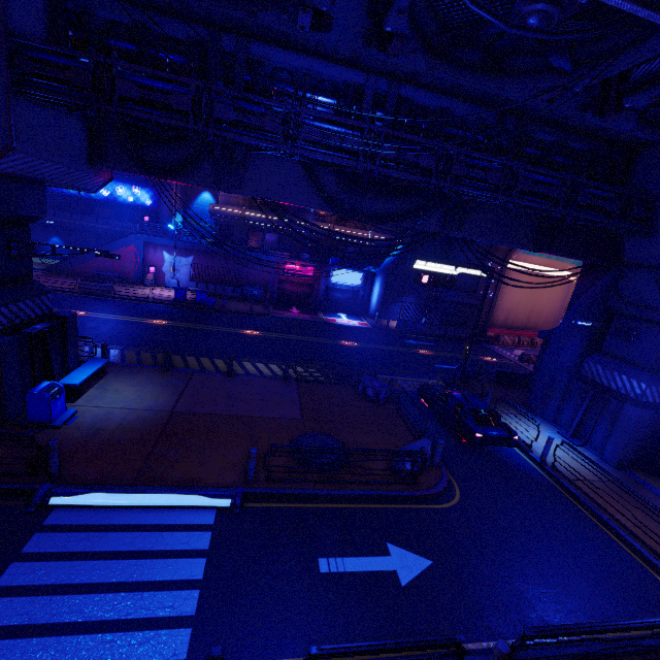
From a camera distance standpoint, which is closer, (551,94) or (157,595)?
(157,595)

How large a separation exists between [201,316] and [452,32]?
76.9ft

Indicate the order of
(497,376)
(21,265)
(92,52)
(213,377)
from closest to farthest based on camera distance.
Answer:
(92,52) → (21,265) → (213,377) → (497,376)

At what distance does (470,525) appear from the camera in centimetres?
978

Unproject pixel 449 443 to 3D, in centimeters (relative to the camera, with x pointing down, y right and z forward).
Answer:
(482, 503, 1395)

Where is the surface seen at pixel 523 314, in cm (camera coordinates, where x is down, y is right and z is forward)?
(-177, 2137, 3647)

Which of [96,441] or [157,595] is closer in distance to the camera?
[157,595]

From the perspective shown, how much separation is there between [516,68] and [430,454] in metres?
11.5

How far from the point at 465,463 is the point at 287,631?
8.85 m

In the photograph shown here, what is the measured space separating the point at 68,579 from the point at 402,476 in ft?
29.1

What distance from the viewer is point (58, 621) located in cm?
594

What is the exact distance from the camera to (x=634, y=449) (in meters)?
13.8

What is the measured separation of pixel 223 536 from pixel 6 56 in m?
13.0

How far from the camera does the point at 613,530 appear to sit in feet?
34.4

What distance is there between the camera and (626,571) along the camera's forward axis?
912 cm

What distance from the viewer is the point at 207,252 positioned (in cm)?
3275

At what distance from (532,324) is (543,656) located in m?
37.7

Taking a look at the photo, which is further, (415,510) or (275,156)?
(275,156)

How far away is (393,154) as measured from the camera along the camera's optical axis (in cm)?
1041

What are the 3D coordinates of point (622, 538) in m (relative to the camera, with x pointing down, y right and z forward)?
(6.46, 9.05, 10.21)

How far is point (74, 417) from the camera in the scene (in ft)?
36.7

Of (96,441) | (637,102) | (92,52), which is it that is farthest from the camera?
(96,441)

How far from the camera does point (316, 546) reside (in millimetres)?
8266
